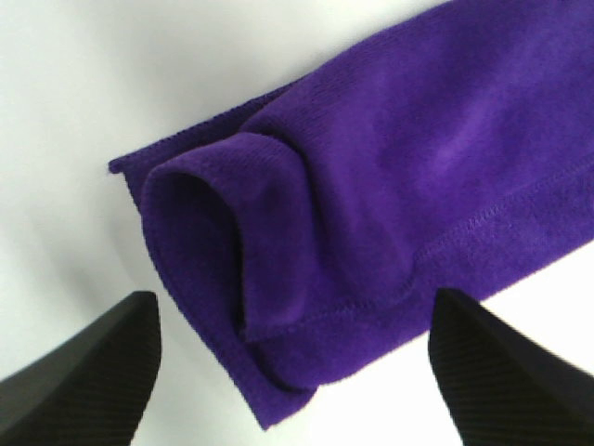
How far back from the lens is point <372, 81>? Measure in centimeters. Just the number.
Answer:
17.8
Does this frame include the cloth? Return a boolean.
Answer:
True
